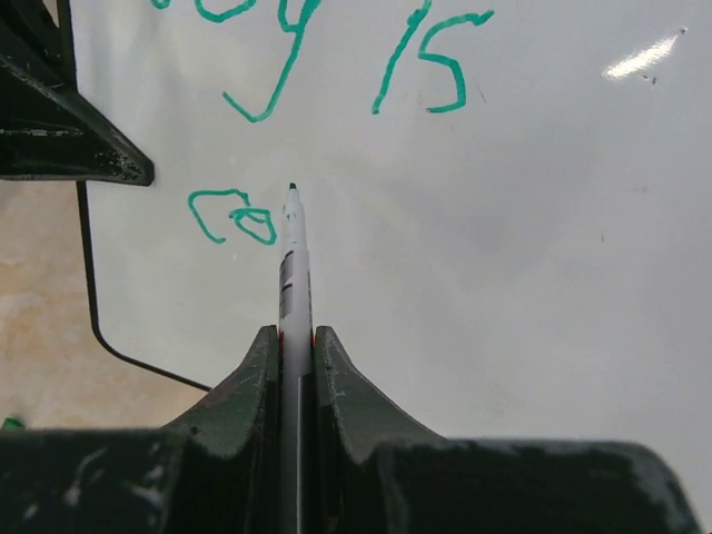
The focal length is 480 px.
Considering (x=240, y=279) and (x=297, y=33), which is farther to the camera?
(x=240, y=279)

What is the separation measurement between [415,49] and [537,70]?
44 mm

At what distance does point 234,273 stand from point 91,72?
0.116 meters

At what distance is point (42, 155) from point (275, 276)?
0.129m

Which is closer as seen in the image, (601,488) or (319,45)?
(601,488)

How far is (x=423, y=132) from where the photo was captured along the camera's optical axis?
19.5 cm

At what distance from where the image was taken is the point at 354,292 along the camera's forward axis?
0.251 metres

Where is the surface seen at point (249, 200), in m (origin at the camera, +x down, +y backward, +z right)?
(-0.032, -0.228, -0.051)

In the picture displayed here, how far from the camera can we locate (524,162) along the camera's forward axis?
7.70 inches

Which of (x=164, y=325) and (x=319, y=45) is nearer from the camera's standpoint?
(x=319, y=45)

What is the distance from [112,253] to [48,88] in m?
0.096

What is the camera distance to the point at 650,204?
197mm

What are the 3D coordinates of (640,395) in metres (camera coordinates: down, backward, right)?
(0.066, -0.258, 0.145)

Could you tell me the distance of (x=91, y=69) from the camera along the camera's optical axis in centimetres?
20.2

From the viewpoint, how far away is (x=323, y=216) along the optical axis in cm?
22.7

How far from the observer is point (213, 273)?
0.260 metres

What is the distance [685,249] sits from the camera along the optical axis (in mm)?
206

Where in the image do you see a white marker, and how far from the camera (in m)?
(294, 273), 0.152 m
